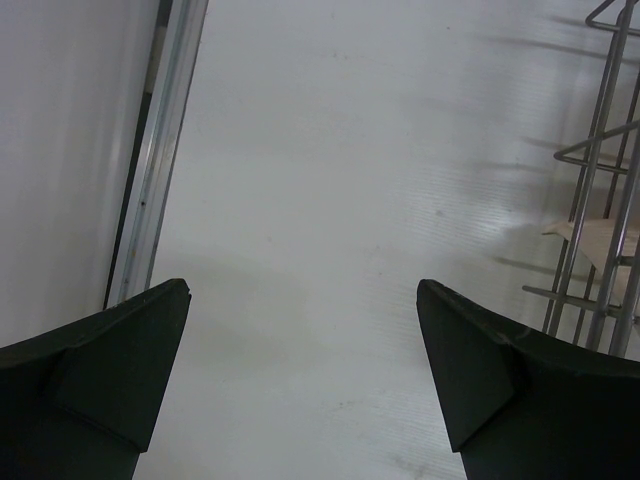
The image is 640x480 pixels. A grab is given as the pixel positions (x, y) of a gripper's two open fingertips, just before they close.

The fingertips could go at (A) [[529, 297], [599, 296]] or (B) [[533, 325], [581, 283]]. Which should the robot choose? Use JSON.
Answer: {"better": "B", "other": "blocked"}

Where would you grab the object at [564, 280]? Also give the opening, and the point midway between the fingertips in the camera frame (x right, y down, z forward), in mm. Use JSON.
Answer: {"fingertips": [[525, 252], [621, 319]], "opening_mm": 90, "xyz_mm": [193, 31, 299]}

